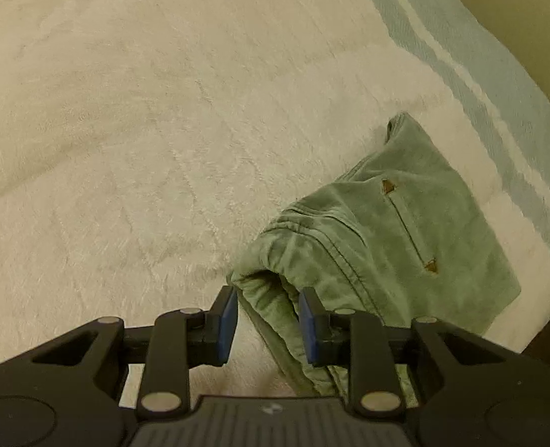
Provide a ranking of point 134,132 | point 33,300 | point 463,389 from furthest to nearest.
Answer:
point 134,132 > point 33,300 > point 463,389

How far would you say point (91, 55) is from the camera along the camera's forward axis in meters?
0.39

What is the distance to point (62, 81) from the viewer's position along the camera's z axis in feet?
1.21

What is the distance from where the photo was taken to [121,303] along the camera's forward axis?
302mm

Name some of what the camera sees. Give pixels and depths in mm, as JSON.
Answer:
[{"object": "bed", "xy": [127, 110], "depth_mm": 375}]

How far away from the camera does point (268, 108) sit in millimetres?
413

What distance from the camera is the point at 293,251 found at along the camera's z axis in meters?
0.28

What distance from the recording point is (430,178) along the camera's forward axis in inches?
14.95

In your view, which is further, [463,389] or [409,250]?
[409,250]

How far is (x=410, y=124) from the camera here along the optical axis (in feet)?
1.33

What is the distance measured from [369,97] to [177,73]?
0.24m

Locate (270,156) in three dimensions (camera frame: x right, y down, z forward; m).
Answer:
(-0.005, -0.070, 0.389)

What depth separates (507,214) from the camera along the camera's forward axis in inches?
17.12

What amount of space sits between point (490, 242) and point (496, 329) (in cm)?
10.0

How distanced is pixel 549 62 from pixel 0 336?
163.1 cm

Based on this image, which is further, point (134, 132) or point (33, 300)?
point (134, 132)

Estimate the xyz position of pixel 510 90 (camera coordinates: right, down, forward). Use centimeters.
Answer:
(41.5, -22.9, 53.2)

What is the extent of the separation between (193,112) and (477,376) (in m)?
0.38
